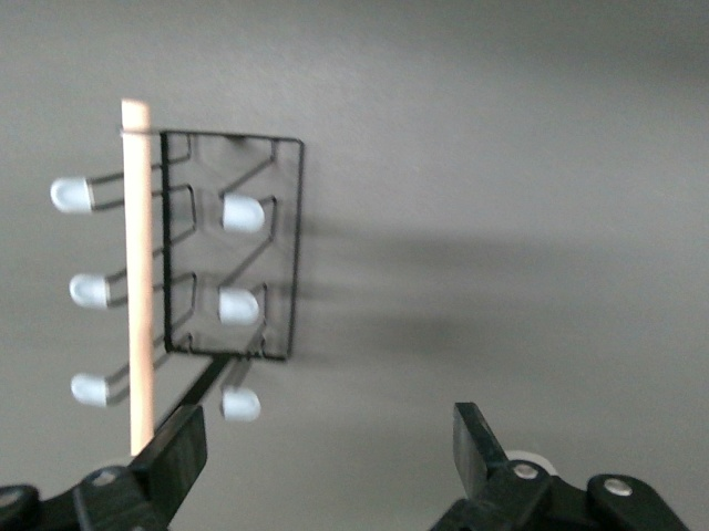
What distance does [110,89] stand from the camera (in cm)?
39.0

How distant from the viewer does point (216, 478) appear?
0.50 m

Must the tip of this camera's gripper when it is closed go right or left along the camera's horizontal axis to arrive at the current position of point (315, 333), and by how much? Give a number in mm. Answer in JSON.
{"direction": "left", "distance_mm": 34}

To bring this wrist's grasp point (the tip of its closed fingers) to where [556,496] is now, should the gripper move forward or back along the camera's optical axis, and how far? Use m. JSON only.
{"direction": "back", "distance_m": 0.063}

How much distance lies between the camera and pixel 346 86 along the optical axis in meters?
0.38

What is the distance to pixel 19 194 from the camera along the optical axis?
418 millimetres

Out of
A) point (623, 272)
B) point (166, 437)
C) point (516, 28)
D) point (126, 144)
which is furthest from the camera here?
point (623, 272)

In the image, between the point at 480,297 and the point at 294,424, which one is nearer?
the point at 480,297

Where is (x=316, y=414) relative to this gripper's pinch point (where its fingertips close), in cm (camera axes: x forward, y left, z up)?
(30.5, 3.5, -9.6)

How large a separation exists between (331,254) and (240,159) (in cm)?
12.4

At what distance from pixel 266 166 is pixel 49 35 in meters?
0.22

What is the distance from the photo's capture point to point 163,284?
1.425 ft

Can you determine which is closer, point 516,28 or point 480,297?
point 516,28

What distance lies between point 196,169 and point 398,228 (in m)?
0.20

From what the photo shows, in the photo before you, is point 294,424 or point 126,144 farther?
point 294,424

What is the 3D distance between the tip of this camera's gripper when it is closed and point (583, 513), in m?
0.09

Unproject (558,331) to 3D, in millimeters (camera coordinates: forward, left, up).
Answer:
(434, -204, -62)

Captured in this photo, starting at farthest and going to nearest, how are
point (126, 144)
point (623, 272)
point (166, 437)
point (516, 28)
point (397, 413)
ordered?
point (397, 413) > point (623, 272) > point (516, 28) > point (126, 144) > point (166, 437)

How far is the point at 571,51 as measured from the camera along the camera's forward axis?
0.37 m

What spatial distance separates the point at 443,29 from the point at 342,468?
459mm

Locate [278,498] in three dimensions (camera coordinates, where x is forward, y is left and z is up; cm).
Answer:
(50.0, 9.3, -26.8)

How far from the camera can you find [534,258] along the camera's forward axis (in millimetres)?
416

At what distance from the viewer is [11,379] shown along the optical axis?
0.47 meters

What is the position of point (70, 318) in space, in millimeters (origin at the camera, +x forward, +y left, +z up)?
(451, 305, -51)

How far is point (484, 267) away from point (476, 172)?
0.09 meters

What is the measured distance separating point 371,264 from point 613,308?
245 millimetres

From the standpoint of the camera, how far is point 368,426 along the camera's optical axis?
0.47m
